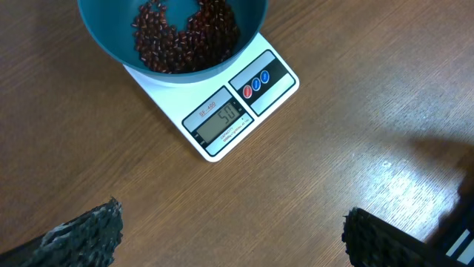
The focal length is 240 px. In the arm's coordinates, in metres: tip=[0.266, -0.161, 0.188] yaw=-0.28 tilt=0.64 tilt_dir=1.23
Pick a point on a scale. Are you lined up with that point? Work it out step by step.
Scale: pixel (216, 111)
Where the gripper would land if it went straight down: (228, 191)
Offset right in the picture ~ -0.015 m
Offset up in the picture ~ 0.093 m
Picture right, in the arm's axes = (cos(yaw), sin(yaw)) = (cos(-0.28), sin(-0.28)) = (0.961, -0.276)
Picture up, in the arm's axes = (-sin(yaw), cos(yaw)) = (0.276, 0.961)
Move = offset right * picture right + offset up * picture up = -0.015 * (0.961, -0.276) + 0.093 * (0.276, 0.961) = (0.011, 0.094) m
Goal = tip + move = (0.266, -0.161) + (0.011, 0.094) = (0.277, -0.067) m
Length of the move = sqrt(0.011**2 + 0.094**2) = 0.095 m
Lined up (within 0.02 m)? 0.095 >= 0.02, so no
